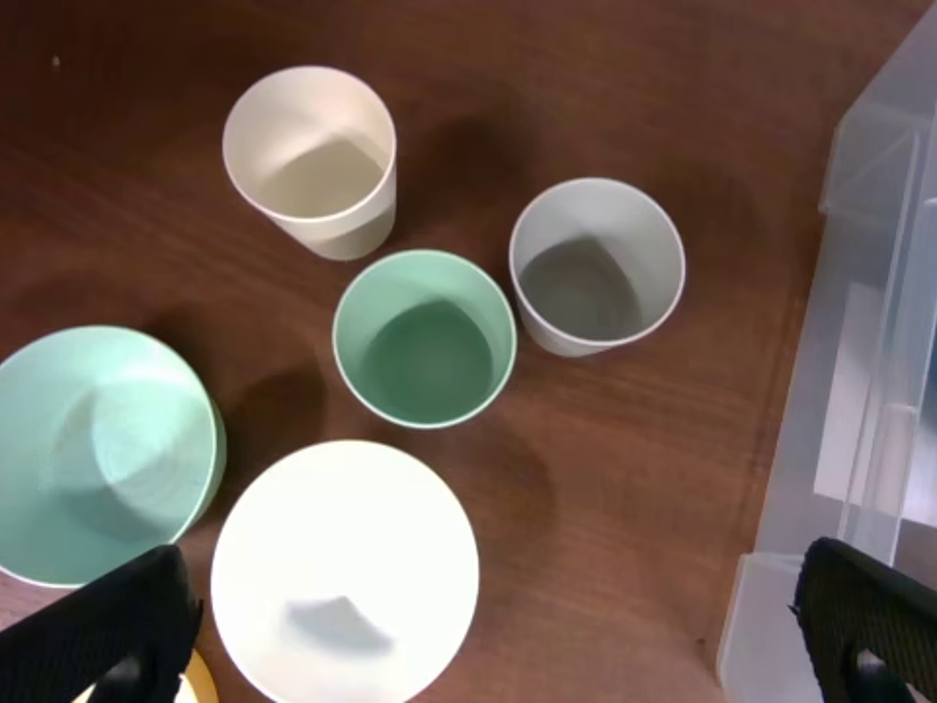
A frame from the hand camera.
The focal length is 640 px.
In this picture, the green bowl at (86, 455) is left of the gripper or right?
Left
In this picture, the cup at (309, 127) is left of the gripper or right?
Left
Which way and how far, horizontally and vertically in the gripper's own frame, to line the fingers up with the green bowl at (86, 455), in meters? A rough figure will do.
0.22 m left, 0.12 m down
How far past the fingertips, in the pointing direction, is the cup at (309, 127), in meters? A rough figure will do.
0.27 m
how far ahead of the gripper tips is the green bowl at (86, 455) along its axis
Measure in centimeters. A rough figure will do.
20 cm
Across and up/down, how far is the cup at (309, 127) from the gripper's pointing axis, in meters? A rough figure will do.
0.10 m left, 0.03 m up
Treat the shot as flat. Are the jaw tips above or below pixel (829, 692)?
Above
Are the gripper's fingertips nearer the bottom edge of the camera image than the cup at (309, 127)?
Yes
